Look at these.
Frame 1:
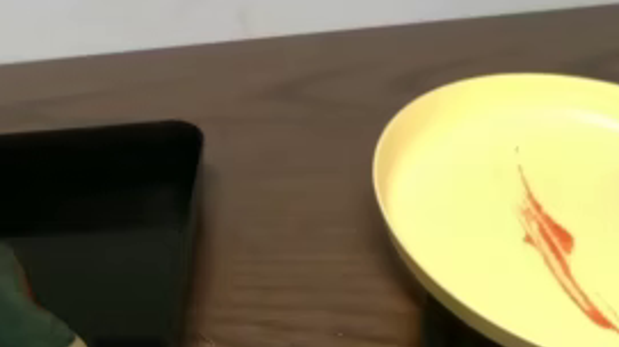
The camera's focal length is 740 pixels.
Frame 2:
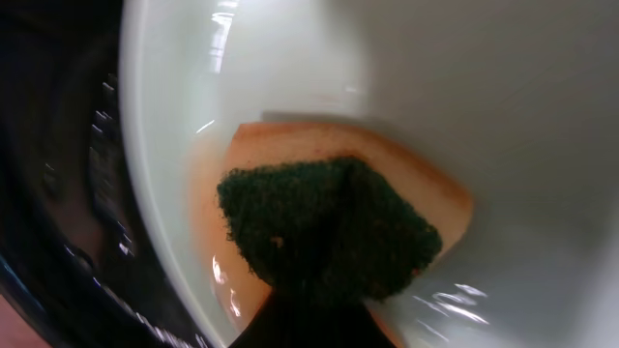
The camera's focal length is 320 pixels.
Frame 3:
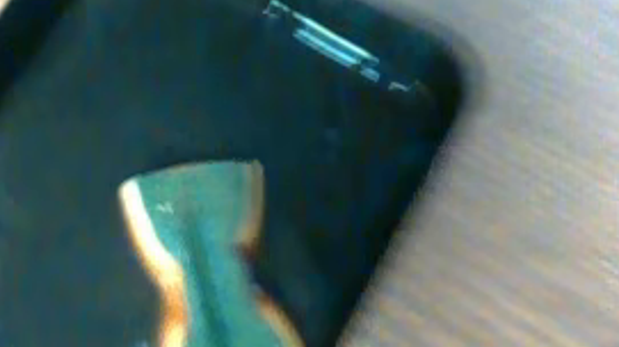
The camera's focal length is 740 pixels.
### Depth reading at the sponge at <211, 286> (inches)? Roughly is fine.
11 in

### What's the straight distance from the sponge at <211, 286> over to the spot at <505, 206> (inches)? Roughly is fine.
6 in

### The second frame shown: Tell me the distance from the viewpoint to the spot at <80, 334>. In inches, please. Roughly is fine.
5 in

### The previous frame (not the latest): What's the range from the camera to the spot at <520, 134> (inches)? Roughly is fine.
6 in

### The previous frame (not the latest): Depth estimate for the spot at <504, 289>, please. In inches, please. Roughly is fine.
6 in

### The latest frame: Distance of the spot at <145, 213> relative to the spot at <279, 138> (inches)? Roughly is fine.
3 in

